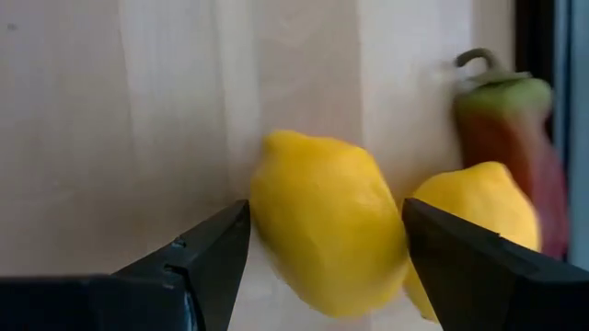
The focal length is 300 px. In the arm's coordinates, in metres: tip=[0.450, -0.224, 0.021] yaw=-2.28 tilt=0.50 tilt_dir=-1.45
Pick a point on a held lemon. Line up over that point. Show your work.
Held lemon: at (327, 231)
Spot straight below the gripper: (322, 215)
Offset right in the image ≈ -0.009 m
Offset up in the image ≈ 0.000 m
Image right, in the arm's axes = (cos(yaw), sin(yaw)) = (cos(-2.28), sin(-2.28)) = (-0.651, -0.759)
Image up, in the arm's axes = (-sin(yaw), cos(yaw)) = (0.759, -0.651)
Move = offset right × image right + offset up × image up = -0.009 × (-0.651, -0.759) + 0.000 × (0.759, -0.651) = (0.006, 0.007) m
New position = tip + move = (0.450, -0.224) + (0.006, 0.007) = (0.456, -0.217) m
Distance to move = √(0.006² + 0.007²) = 0.009 m
Already lined up (within 0.02 m)? 0.009 < 0.02, so yes
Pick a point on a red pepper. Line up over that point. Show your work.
Red pepper: at (506, 130)
Spot straight below the gripper: (322, 215)
Offset right in the image ≈ 0.087 m
Offset up in the image ≈ 0.035 m
Image right, in the arm's axes = (cos(yaw), sin(yaw)) = (cos(-2.28), sin(-2.28)) = (-0.651, -0.759)
Image up, in the arm's axes = (-sin(yaw), cos(yaw)) = (0.759, -0.651)
Move = offset right × image right + offset up × image up = 0.087 × (-0.651, -0.759) + 0.035 × (0.759, -0.651) = (-0.030, -0.089) m
New position = tip + move = (0.450, -0.224) + (-0.030, -0.089) = (0.420, -0.313) m
Distance to move = √((-0.030)² + (-0.089)²) = 0.094 m
Already lined up (within 0.02 m)? 0.094 ≥ 0.02, so no
